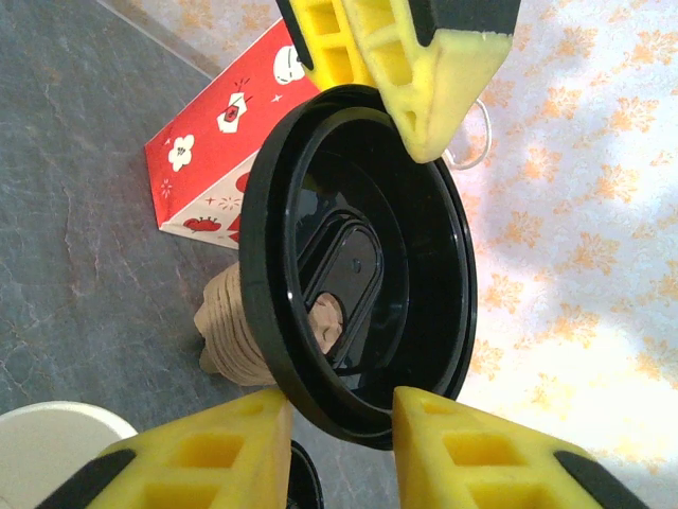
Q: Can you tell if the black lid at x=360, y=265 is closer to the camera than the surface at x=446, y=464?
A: No
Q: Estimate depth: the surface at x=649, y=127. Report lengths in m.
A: 0.520 m
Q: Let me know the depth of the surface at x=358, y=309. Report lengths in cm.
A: 12.5 cm
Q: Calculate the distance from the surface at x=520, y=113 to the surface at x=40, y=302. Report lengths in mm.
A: 627 mm
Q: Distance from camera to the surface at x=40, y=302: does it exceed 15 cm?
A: Yes
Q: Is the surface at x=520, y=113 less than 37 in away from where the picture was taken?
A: Yes
